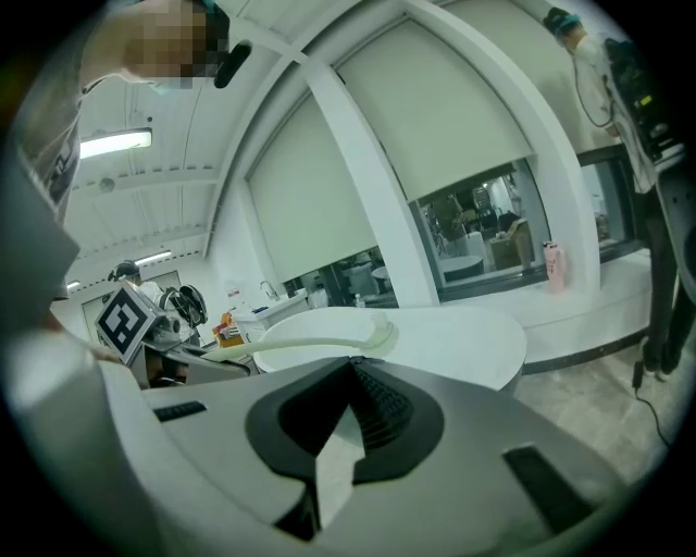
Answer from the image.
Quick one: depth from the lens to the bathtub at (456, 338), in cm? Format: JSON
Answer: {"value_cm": 68.0}
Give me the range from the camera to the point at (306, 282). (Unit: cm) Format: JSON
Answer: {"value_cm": 187.9}
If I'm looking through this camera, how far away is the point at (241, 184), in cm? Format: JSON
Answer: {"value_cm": 186.0}
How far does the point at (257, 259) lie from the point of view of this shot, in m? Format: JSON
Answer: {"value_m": 1.876}
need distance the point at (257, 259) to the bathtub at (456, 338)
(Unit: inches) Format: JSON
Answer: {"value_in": 82.7}
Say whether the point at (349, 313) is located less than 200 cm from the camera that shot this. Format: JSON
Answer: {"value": true}
